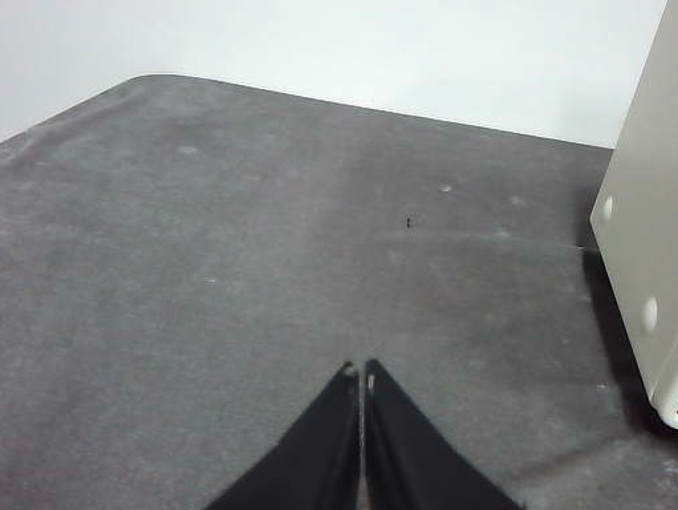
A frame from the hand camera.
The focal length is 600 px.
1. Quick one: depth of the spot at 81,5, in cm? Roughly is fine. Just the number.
69
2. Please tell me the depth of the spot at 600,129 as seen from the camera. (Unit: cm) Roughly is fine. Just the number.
67
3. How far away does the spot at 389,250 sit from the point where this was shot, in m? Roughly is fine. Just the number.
0.43
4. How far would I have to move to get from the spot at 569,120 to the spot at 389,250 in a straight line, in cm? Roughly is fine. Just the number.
36
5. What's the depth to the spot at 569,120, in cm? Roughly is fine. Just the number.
67
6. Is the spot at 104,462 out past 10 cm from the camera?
Yes.
